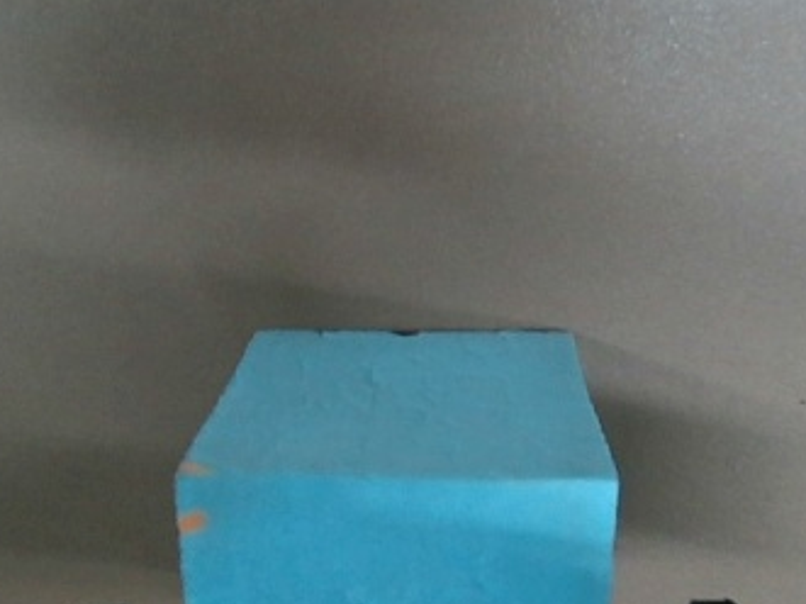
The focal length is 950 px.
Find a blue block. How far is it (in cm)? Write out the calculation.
Location: (398, 500)
Edges: (183, 572), (609, 572)
Size in pixels = 609 - 183 = 426 px
Actual size ≈ 6.0 cm
Distance = focal length · actual size / size in pixels = 950 · 6.0 / 426 = 13.4 cm
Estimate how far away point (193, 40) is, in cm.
16.6
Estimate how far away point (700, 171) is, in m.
0.173
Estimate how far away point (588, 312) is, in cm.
18.1
